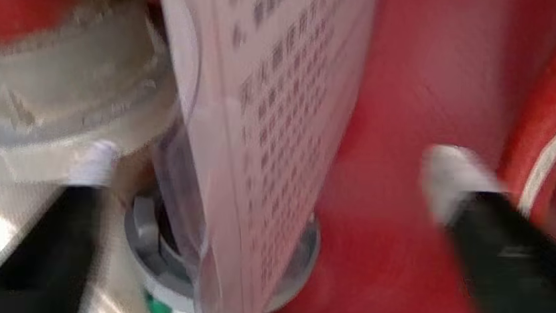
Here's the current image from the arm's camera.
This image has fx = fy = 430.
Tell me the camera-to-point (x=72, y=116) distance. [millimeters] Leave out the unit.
147
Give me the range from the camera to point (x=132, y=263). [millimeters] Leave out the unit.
226
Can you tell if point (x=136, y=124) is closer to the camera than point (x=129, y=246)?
yes
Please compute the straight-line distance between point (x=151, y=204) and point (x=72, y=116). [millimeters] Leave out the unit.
102
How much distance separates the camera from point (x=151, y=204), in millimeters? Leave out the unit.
240
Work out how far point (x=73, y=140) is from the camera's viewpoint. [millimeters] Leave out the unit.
144
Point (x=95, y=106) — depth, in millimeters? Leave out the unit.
150
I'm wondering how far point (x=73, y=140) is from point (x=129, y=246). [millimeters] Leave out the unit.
93
